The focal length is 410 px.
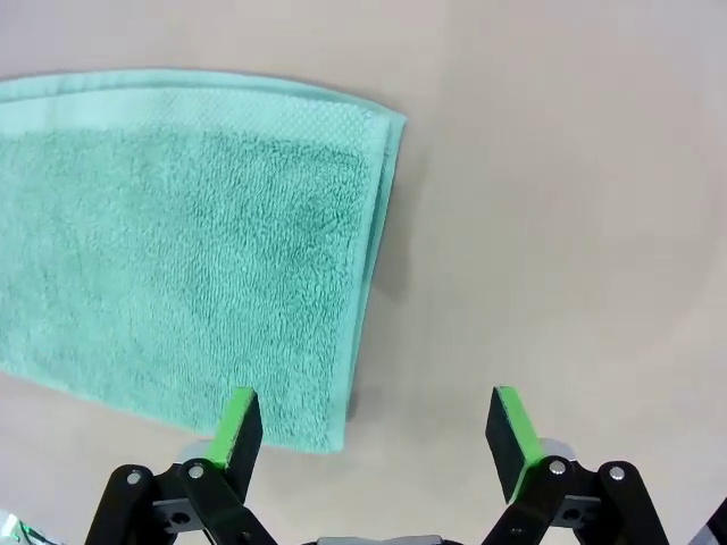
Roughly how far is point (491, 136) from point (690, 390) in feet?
0.73

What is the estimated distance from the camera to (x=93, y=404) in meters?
0.22

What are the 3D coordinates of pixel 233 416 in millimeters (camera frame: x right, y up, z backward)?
(-41, -42, -119)

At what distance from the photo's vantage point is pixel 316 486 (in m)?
0.23

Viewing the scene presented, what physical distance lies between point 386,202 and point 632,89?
0.13 meters

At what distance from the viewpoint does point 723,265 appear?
0.18m

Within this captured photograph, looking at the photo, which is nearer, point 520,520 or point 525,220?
point 520,520

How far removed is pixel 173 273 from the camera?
0.18 metres

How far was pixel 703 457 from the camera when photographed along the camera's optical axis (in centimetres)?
24.4

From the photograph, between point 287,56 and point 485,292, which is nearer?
point 287,56

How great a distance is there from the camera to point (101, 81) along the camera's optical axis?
0.15 metres

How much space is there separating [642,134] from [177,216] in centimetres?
22.6

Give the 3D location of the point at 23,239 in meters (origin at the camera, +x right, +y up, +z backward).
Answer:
(-0.197, 0.024, -0.178)

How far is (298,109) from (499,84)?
0.282ft

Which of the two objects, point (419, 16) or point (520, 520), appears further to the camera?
point (419, 16)

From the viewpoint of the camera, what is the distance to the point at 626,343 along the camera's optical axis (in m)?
0.20

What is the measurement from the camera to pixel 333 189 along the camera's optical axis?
171mm

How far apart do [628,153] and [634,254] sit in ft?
0.17

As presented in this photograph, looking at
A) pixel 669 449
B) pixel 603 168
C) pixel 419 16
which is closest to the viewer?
pixel 419 16

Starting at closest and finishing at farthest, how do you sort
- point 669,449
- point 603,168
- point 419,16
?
1. point 419,16
2. point 603,168
3. point 669,449

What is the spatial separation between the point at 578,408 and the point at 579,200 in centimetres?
12.3

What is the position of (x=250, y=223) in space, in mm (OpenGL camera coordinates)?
(-51, 25, -176)

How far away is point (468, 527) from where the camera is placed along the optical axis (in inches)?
9.81
